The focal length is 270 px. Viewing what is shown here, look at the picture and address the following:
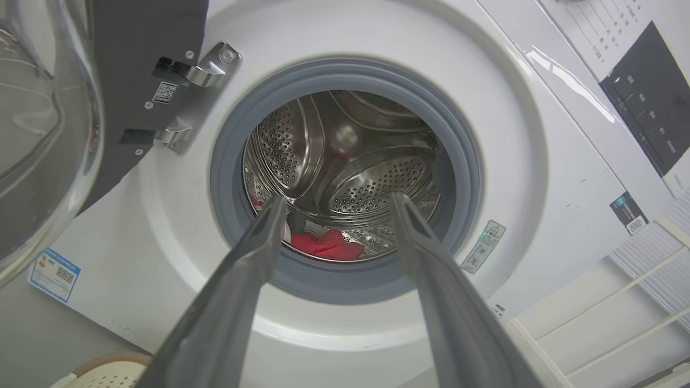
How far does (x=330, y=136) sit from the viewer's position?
70.3 cm

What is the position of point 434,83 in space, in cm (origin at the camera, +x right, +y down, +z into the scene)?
(9.7, -11.2, 28.3)

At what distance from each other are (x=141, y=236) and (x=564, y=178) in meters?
0.537

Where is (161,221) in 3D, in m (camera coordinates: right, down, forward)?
(-0.247, 0.046, 0.360)

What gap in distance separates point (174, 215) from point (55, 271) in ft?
0.798

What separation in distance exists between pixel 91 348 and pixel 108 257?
208 millimetres

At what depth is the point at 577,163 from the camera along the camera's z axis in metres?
0.292

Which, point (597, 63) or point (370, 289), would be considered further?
point (370, 289)

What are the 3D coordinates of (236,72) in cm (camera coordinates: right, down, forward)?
(-11.6, -12.6, 28.9)

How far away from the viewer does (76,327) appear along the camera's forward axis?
1.451ft

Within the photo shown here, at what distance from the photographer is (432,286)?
71 mm

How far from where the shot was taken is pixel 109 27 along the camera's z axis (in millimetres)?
167

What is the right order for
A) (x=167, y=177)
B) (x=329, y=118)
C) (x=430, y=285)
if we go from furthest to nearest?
(x=329, y=118) > (x=167, y=177) > (x=430, y=285)

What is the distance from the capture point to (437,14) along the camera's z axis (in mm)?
248

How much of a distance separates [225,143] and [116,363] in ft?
1.106

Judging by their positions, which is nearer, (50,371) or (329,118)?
(50,371)

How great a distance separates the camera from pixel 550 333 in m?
1.777

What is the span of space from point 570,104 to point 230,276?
0.349 meters

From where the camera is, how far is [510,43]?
0.817 ft

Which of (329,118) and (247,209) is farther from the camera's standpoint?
(329,118)

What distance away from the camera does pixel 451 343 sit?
58 mm

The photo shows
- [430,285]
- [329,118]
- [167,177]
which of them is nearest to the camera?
[430,285]

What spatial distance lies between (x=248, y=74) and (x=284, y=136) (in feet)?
1.396
